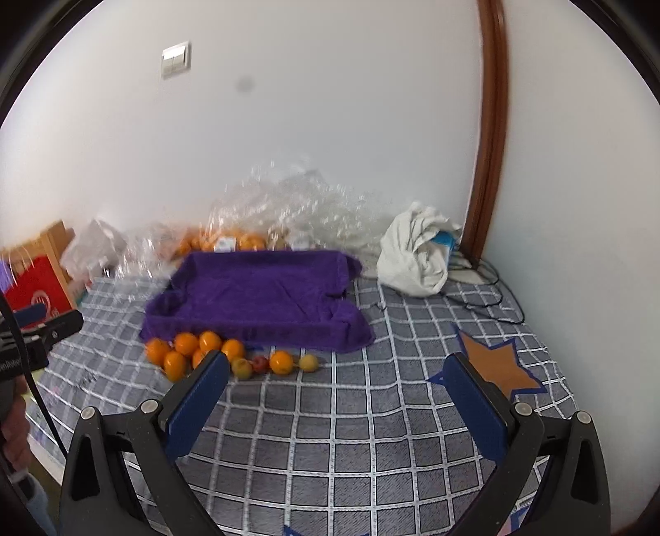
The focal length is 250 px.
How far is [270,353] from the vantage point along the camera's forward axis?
340 mm

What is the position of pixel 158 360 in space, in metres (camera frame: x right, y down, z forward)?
(-0.251, 0.113, 0.282)

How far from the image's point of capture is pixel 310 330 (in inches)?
13.35

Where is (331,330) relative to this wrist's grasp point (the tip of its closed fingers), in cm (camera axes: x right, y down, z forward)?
(-0.7, 3.1, 20.9)

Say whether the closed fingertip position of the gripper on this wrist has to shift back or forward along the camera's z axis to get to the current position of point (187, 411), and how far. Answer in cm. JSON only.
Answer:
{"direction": "back", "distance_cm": 6.2}

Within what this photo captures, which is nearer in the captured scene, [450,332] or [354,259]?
[450,332]

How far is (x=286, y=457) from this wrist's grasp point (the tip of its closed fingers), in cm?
18.0

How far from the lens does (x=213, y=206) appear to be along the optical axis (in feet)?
1.82

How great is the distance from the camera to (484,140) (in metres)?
0.50

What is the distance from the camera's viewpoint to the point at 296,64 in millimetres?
421

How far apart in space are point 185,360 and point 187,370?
0.048ft

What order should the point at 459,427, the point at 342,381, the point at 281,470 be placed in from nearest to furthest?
the point at 281,470, the point at 459,427, the point at 342,381

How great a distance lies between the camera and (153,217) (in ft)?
1.96

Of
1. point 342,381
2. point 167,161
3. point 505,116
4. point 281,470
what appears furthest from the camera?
point 167,161

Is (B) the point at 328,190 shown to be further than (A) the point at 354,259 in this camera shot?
Yes

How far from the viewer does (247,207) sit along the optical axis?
0.57 meters

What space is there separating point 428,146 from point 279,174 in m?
0.38

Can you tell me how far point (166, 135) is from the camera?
475 millimetres

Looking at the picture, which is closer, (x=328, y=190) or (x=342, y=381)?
(x=342, y=381)

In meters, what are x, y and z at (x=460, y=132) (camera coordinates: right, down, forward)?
(0.320, -0.379, 0.516)

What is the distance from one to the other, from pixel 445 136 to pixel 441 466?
670 millimetres

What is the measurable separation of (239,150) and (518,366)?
0.72 m

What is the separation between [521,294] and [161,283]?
792mm

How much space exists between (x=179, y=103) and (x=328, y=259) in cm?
56.1

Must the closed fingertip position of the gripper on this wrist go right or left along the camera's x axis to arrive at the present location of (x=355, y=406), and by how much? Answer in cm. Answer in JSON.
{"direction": "right", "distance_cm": 2.2}

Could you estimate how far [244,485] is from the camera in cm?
18.4

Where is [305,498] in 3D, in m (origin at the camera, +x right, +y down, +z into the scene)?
(-0.030, 0.213, 0.179)
